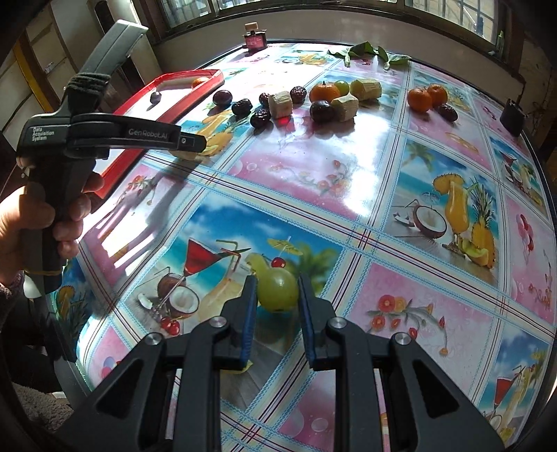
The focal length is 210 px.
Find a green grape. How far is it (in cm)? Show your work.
Location: (277, 289)
Opposite edges: (277, 267), (278, 311)
Span in the image = √((278 - 277)² + (311 - 267)²) = 44 px
True span ≈ 2.4 cm
Distance from the camera = focal length · true span / span in the image = 210 · 2.4 / 44 = 11.5 cm
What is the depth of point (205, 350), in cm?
6.3
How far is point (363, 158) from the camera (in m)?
0.180
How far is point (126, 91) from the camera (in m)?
1.133
